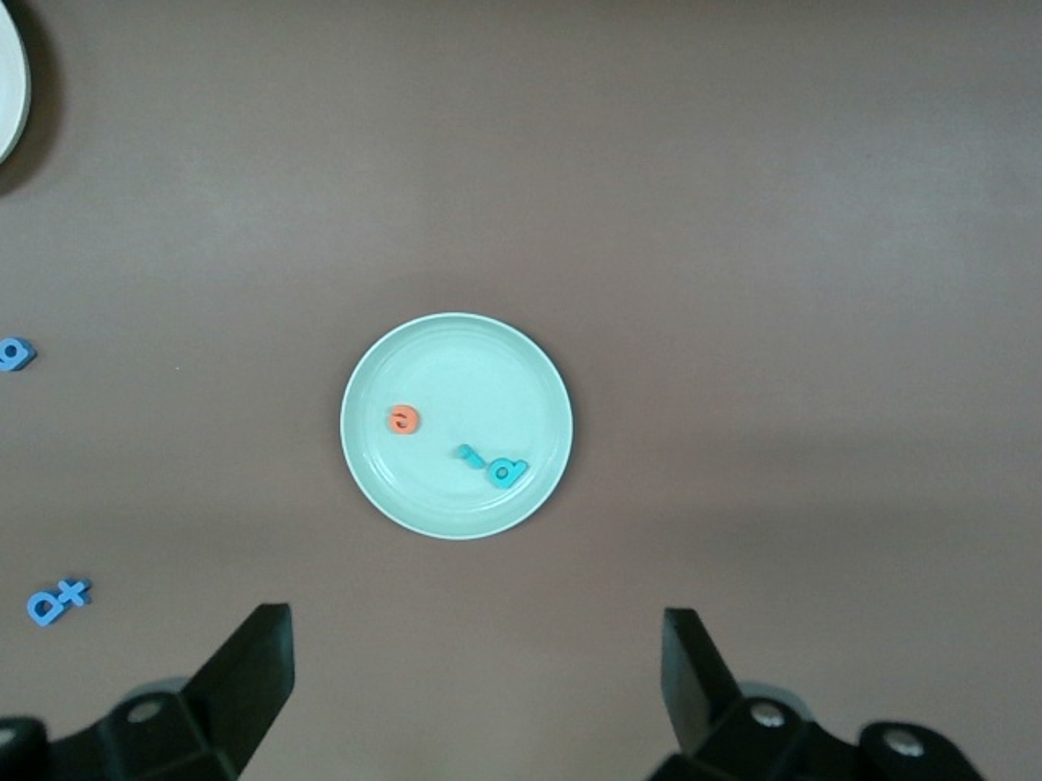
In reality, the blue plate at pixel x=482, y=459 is 7.8 in wide.
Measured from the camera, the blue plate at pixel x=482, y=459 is 22.1 in away.
